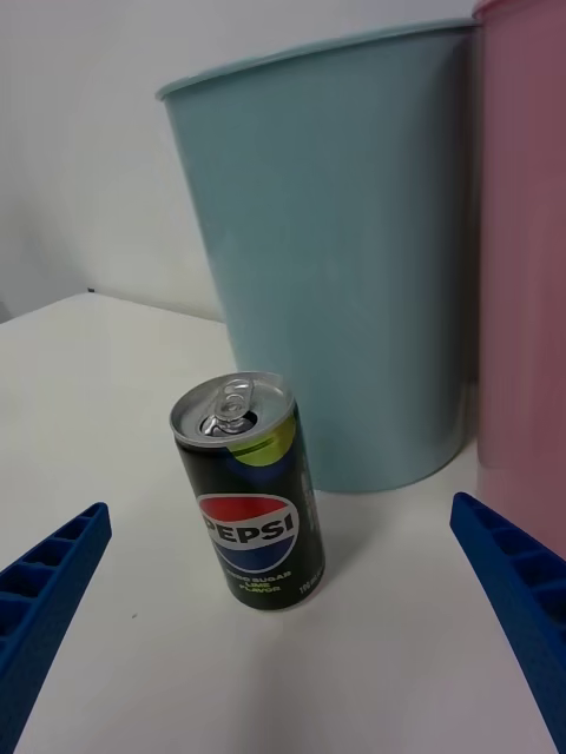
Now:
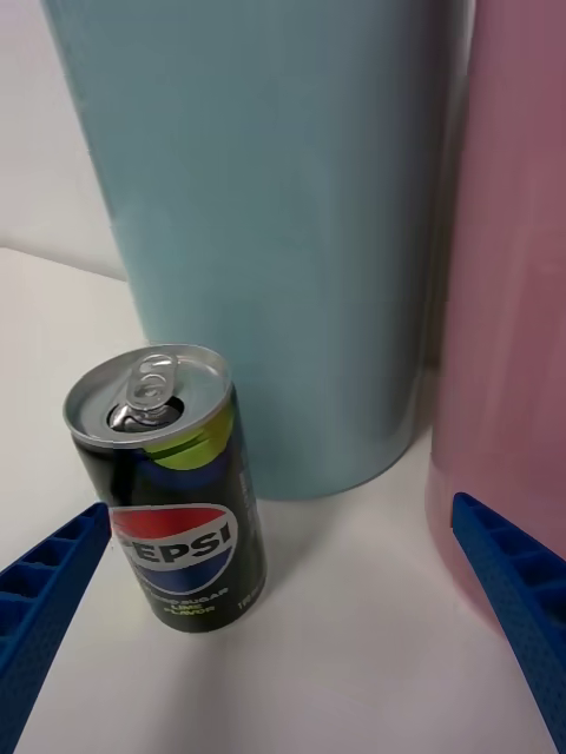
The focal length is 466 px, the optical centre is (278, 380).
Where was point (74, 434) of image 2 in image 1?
[176, 435]
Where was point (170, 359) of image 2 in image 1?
[247, 383]
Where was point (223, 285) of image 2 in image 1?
[288, 322]
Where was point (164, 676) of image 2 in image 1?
[238, 642]
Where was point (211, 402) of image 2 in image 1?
[278, 414]
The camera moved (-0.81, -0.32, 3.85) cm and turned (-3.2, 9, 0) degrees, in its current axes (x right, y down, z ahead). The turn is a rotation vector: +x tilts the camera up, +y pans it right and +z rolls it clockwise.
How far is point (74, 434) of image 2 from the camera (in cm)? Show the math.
In image 1: (176, 435)
Lens distortion: small
Corrected for the turn = (176, 435) rotated by (3.2, -9, 0) degrees = (97, 411)
Disparity in x = 97 − 74 = 23 px
Pixels from centre = 97 − 278 = -181 px
Depth = (focal length × move right − pixels from centre × move ahead) / disparity = (466 × (-0.81) − (-181) × 3.85) / 23 = (-377.46 − (-696.85)) / 23 = 319.39 / 23 = 13.9 cm
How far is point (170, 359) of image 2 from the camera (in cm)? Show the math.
In image 1: (247, 383)
Lens distortion: small
Corrected for the turn = (247, 383) rotated by (3.2, -9, 0) degrees = (172, 357)
Disparity in x = 172 − 170 = 2 px, too small to triangulate
Depth ≈ 15.8 cm
